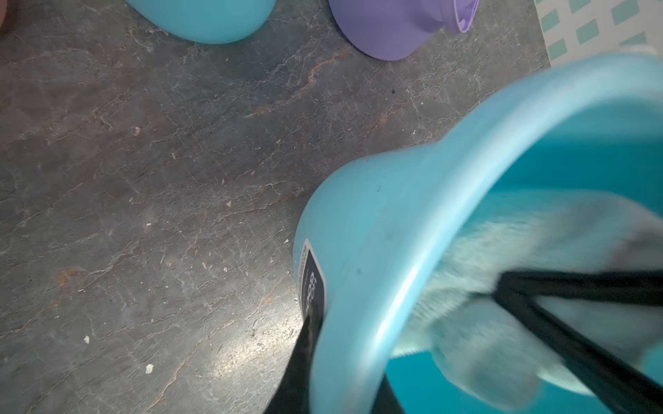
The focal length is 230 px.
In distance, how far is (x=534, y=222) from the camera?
4.29 inches

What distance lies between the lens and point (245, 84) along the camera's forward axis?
0.905ft

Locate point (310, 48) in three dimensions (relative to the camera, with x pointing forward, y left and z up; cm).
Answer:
(30.6, 3.0, 19.0)

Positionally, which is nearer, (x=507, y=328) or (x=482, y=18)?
(x=507, y=328)

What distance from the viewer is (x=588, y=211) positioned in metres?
0.10

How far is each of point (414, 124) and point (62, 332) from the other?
1.492 feet

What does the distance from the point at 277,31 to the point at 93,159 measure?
0.24m

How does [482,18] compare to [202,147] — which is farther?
[482,18]

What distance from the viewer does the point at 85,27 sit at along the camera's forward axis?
0.23 m

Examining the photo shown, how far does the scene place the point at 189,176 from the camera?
0.25 meters

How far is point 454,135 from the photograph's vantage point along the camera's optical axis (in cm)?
6.0

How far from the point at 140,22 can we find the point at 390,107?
309 millimetres

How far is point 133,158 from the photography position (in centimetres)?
23.6

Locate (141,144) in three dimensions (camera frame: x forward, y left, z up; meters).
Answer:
(0.239, 0.199, 0.055)

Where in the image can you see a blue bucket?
[376,222]

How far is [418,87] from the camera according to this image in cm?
36.0

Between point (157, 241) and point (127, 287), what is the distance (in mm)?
48
